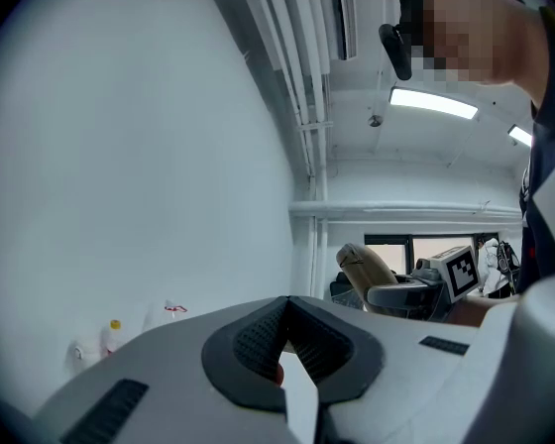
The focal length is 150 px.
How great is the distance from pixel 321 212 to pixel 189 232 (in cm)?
179.9

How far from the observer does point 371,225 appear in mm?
2230

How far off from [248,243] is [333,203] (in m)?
1.39

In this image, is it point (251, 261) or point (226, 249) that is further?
point (251, 261)

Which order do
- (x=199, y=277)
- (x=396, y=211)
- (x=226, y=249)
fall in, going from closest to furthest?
(x=199, y=277) → (x=226, y=249) → (x=396, y=211)

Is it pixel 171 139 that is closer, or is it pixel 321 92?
pixel 171 139

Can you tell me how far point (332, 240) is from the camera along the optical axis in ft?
7.44

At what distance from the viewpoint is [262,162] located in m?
1.28

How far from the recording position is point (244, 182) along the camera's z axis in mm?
1008

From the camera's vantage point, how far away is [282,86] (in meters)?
1.60

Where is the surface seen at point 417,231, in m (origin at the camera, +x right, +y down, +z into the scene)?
(2.517, 0.164, 2.064)

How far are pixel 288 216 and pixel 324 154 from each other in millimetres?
1066

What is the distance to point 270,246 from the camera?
58.18 inches

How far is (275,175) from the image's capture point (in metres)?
1.59

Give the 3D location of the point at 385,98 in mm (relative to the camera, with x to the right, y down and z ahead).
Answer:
(1420, -1683, 1388)

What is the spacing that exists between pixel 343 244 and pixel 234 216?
6.208ft

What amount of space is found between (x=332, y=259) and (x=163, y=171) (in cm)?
226.4

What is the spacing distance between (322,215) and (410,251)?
70.36 inches

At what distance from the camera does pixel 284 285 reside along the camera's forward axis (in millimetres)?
1966

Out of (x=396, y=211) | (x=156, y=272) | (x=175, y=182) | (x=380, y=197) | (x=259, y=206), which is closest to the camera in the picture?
(x=156, y=272)

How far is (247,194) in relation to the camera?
1.05 metres

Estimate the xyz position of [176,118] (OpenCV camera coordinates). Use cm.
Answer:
(-40.8, -41.5, 47.3)

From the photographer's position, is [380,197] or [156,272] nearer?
[156,272]
